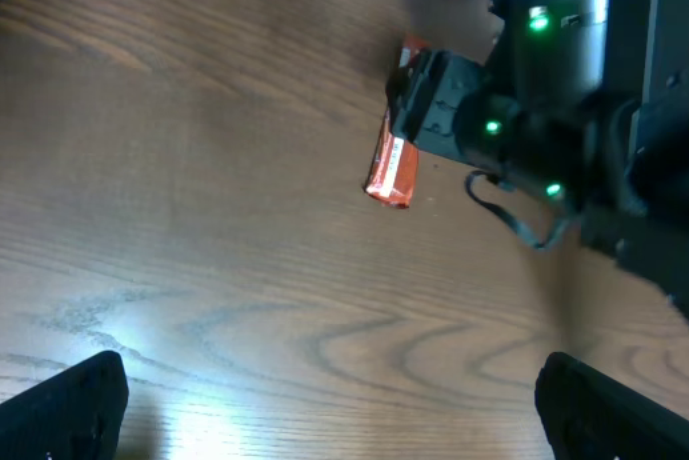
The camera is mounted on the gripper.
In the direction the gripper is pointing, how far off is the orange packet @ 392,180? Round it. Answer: 14 in
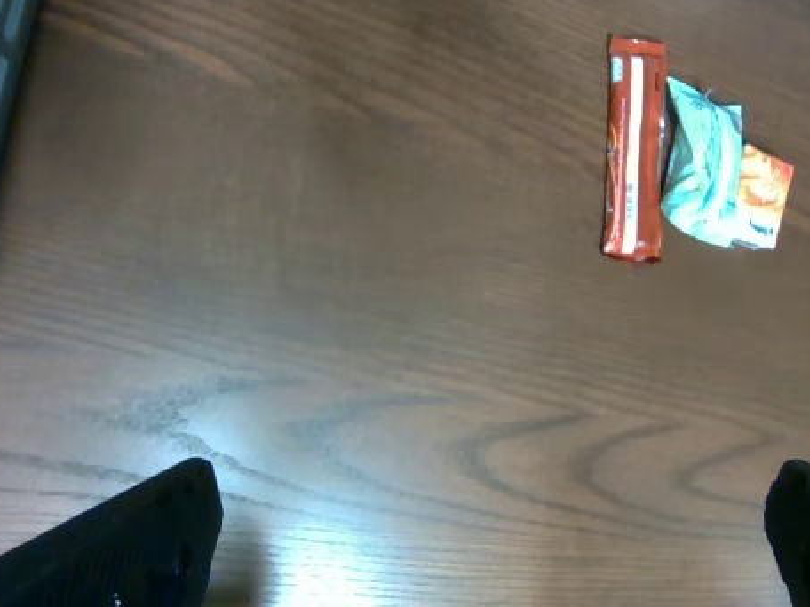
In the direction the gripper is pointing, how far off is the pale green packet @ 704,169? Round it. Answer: 15 in
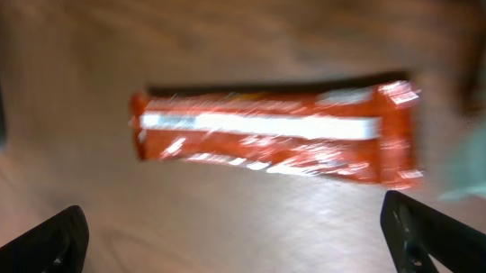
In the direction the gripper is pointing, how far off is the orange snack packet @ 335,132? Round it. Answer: 2 in
